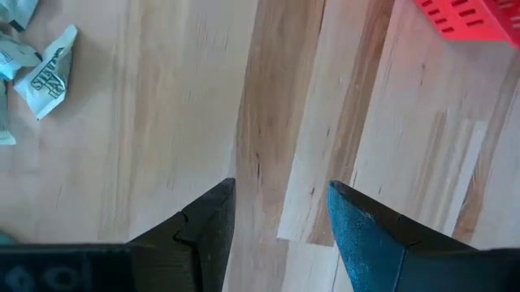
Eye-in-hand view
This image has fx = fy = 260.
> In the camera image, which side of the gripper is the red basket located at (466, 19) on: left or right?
Right
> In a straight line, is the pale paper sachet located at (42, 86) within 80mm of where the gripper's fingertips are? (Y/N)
N
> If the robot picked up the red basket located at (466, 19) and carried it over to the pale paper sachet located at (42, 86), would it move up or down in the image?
Down
